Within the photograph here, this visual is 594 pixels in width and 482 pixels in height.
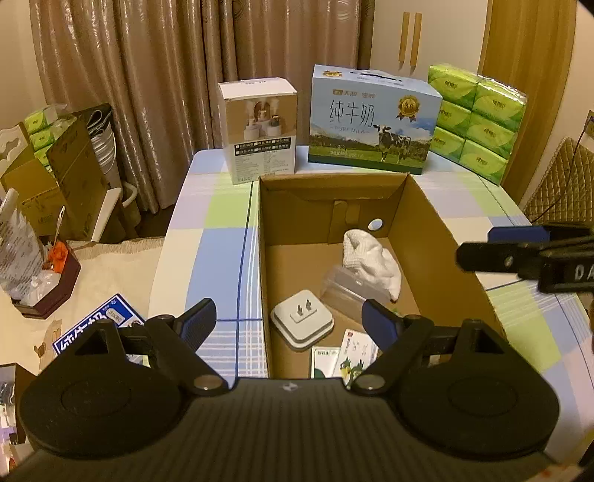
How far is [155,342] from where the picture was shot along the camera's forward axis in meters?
0.076

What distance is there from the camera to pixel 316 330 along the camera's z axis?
30.6cm

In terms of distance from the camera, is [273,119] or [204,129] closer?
[273,119]

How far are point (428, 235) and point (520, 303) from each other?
25.1cm

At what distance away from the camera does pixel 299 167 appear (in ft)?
1.937

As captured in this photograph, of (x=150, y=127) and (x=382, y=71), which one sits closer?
(x=382, y=71)

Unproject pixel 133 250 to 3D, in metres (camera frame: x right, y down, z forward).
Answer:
(-0.489, 0.046, 0.767)

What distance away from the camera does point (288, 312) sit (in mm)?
319

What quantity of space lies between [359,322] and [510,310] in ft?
0.905

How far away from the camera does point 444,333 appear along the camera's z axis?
82 millimetres

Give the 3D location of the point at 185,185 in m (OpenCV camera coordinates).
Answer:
(-0.217, -0.106, 0.545)

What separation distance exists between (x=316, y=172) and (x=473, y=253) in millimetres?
450

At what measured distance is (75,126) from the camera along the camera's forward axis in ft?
2.605

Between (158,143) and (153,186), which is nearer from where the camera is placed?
(158,143)

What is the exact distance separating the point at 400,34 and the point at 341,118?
728 mm

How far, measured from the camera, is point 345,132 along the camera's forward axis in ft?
1.789

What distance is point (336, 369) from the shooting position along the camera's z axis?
24.2cm

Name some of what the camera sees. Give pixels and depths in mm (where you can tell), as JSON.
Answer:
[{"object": "white plug adapter", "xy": [302, 326], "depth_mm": 308}, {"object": "open cardboard box", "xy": [437, 222], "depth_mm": 300}, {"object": "crumpled white cloth", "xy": [372, 261], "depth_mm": 351}, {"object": "clear plastic case", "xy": [343, 287]}, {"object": "blue milk carton", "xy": [373, 120], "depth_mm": 518}, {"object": "white product box", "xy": [259, 129], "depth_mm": 475}]
